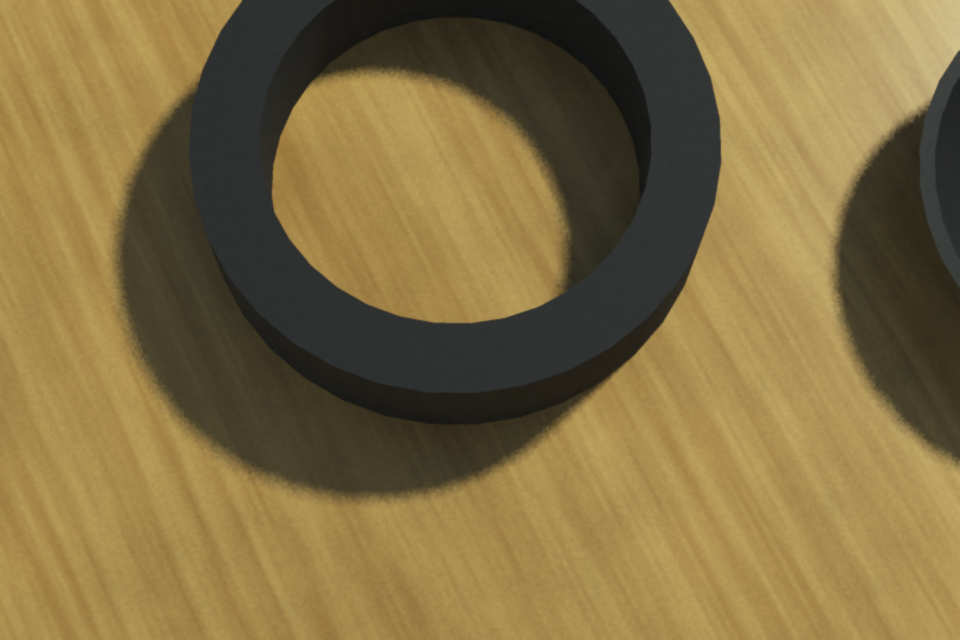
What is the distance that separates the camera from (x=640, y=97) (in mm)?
351

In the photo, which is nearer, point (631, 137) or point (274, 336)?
point (274, 336)

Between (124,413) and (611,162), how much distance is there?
0.11 metres

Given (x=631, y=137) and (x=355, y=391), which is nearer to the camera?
(x=355, y=391)

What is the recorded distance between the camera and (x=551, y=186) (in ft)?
1.20

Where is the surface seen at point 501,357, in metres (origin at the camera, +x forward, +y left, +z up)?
(0.330, -0.004, -0.007)

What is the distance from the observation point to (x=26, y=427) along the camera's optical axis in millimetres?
350

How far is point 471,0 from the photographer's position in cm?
37.0

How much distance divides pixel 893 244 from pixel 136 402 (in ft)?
0.51

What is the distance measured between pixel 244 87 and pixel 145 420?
6.8 centimetres

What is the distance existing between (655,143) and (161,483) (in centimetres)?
11.7

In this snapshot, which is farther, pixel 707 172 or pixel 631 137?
pixel 631 137

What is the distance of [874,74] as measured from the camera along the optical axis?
0.38 m

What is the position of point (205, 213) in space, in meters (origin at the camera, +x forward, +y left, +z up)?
(0.338, 0.052, 0.020)

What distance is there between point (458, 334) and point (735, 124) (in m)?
0.08

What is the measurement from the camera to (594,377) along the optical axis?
0.35 m

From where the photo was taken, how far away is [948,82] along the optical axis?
1.149 feet

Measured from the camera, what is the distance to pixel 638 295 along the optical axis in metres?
0.33

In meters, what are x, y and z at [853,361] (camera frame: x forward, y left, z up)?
(0.356, -0.075, -0.008)

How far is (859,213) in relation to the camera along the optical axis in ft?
1.20

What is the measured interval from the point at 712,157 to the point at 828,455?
0.207 feet
